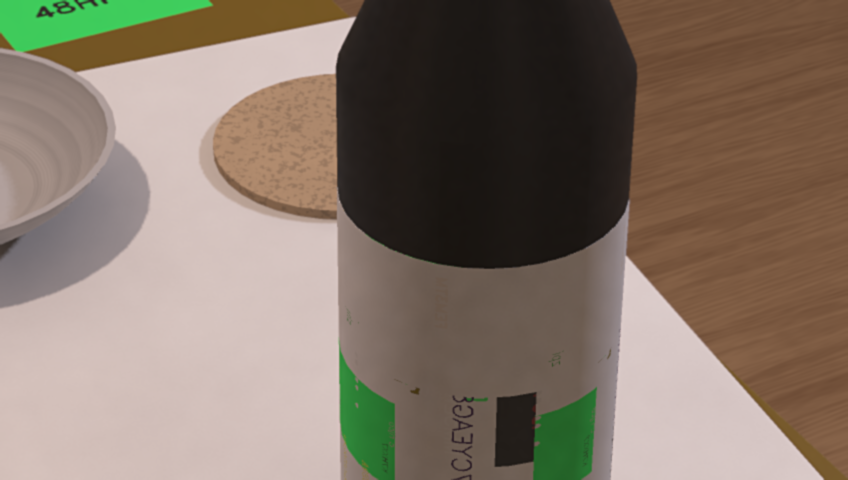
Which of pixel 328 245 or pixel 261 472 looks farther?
pixel 328 245

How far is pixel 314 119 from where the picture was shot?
94.0 cm

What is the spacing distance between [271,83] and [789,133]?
1349mm

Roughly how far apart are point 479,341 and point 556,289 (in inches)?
0.93

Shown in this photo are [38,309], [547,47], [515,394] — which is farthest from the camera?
[38,309]

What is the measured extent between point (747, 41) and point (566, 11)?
6.068ft

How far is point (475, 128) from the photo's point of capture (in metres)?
0.58

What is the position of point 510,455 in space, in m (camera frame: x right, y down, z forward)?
(0.023, 0.056, 0.633)

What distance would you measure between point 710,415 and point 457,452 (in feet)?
0.60

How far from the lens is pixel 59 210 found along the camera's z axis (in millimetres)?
853

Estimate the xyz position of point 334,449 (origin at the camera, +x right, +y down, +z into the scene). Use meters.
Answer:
(-0.029, 0.067, 0.778)

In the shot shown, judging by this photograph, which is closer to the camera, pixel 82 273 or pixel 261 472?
pixel 261 472

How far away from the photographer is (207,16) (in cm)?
101.9

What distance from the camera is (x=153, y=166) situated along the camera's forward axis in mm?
918

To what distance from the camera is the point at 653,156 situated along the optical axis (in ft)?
7.29

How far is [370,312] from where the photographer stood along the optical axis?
2.045ft

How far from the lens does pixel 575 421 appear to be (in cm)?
63.8

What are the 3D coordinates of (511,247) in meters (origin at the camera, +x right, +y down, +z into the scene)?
(0.022, 0.002, 0.597)

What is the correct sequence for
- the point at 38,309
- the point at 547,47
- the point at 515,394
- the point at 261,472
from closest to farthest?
the point at 547,47 < the point at 515,394 < the point at 261,472 < the point at 38,309

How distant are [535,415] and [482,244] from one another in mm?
57

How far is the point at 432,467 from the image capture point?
2.092 ft

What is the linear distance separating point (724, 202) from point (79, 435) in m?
1.43
